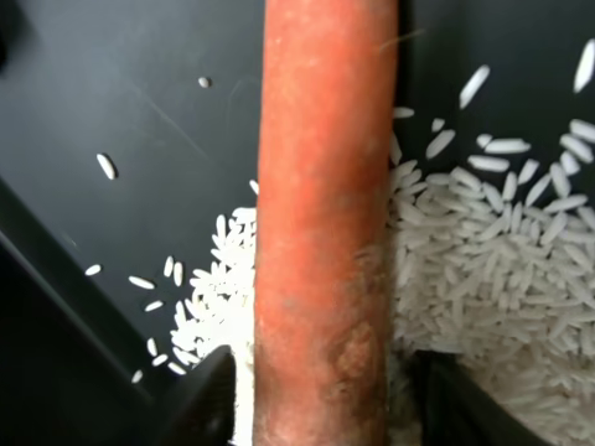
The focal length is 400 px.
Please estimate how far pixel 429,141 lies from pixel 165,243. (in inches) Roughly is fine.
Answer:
3 in
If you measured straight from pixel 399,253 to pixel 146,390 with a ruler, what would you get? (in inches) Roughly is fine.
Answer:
4 in
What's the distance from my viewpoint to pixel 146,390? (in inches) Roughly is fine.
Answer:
5 in
